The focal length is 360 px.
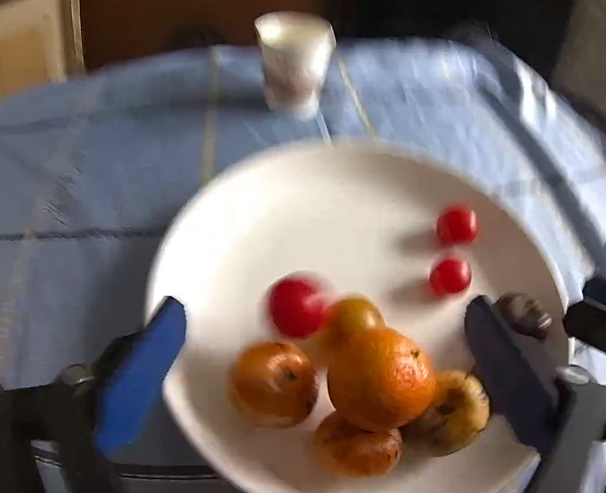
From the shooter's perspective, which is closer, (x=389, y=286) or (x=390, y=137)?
(x=389, y=286)

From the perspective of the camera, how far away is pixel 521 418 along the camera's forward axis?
0.234ft

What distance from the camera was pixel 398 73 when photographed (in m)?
0.412

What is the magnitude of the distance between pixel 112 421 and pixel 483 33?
1413mm

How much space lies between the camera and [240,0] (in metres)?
0.900

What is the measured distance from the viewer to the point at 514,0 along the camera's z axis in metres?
0.913

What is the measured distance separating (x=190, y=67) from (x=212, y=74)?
0.035 meters

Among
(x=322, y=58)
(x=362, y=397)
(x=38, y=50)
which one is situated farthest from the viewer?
(x=38, y=50)

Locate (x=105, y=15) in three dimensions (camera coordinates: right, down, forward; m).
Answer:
(-0.622, -0.675, 0.814)

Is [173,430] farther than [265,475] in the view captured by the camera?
Yes

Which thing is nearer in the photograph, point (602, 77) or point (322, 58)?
point (322, 58)

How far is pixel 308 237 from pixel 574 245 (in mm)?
248

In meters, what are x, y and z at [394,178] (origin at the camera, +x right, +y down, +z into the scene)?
(0.071, -0.052, 0.269)

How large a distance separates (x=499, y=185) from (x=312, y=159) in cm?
18.7

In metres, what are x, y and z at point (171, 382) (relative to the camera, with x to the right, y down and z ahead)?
(-0.063, 0.066, 0.157)

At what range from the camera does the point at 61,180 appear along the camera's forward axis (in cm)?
27.3

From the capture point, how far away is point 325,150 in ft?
0.861

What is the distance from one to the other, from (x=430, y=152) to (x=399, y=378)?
255 millimetres

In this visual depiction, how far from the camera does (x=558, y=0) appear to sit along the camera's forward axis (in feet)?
2.954

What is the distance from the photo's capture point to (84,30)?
822 mm

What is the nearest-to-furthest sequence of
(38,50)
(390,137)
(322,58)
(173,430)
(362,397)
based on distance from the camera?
(362,397) → (173,430) → (322,58) → (390,137) → (38,50)

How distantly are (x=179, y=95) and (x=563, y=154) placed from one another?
45.6cm

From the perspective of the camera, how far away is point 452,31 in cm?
100.1
